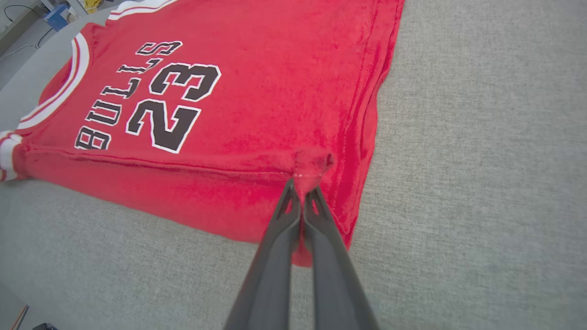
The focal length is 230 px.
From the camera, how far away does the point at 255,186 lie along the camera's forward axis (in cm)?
15.3

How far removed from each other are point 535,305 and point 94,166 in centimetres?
32.6

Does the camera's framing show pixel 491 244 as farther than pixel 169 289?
No

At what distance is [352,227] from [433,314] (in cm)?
5.8

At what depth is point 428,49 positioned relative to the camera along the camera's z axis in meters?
0.17

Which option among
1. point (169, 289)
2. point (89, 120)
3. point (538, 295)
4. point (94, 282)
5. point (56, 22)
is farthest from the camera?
point (56, 22)

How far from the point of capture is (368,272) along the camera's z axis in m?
0.13

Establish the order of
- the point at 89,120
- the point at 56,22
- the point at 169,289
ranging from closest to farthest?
1. the point at 169,289
2. the point at 89,120
3. the point at 56,22

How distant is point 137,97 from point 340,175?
220 millimetres

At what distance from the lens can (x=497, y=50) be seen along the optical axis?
0.16 metres

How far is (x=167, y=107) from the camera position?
0.21 m

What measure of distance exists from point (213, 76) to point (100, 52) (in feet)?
0.74

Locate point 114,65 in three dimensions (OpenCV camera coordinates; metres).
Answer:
(-0.222, -0.124, 0.273)

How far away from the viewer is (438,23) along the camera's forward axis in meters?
0.18

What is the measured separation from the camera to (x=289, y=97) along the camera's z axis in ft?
0.59

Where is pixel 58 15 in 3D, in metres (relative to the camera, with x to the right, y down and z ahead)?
(-1.501, -0.955, 1.340)

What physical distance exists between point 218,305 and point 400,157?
0.15 meters

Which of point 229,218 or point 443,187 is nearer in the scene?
point 443,187

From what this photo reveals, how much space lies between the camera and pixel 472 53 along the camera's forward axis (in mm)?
160

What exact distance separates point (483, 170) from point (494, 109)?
1.75 inches

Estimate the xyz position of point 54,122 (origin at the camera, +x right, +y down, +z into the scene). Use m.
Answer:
(-0.287, -0.051, 0.260)

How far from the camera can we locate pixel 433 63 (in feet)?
0.54
